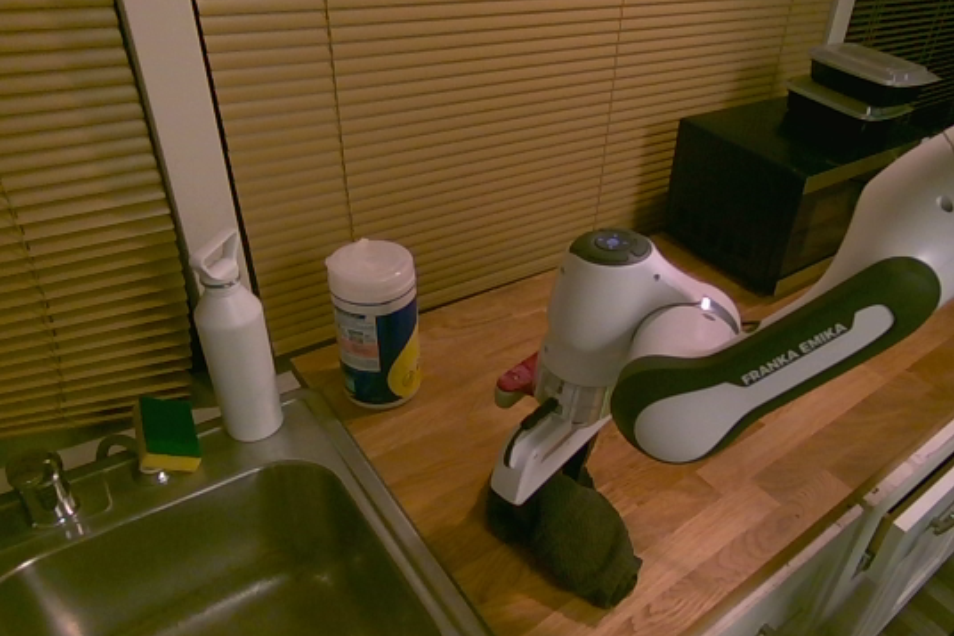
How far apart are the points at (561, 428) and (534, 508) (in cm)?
12.3
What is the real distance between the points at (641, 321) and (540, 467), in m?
0.175
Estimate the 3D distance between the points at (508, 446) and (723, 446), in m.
0.208
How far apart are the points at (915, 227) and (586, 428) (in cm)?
38.0
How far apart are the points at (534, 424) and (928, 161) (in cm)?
38.4
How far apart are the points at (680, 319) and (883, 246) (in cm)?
17.2
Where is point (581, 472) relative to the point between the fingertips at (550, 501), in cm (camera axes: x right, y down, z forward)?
3.5, -3.0, 1.1
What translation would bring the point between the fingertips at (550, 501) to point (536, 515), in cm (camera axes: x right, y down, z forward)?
-1.4, 0.1, -5.2
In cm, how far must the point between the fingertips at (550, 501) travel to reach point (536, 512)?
6.0
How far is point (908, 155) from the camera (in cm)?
52.4
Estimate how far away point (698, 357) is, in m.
0.544
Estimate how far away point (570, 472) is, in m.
0.837
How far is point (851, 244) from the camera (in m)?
0.510
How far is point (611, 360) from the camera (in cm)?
64.4
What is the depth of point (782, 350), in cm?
50.8
